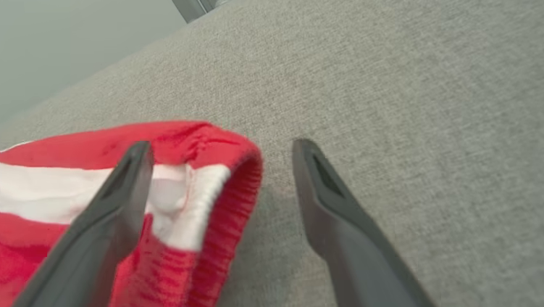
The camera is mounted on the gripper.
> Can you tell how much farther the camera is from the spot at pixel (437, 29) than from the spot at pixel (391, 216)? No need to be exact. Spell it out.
four centimetres
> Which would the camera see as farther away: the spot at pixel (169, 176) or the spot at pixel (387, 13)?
the spot at pixel (387, 13)
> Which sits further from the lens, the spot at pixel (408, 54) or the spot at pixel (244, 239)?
the spot at pixel (408, 54)
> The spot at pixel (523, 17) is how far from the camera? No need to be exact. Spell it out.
fourteen centimetres
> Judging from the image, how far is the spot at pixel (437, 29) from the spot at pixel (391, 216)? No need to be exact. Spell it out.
nine centimetres
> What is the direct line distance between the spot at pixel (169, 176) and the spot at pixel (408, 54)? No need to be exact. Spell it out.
eleven centimetres
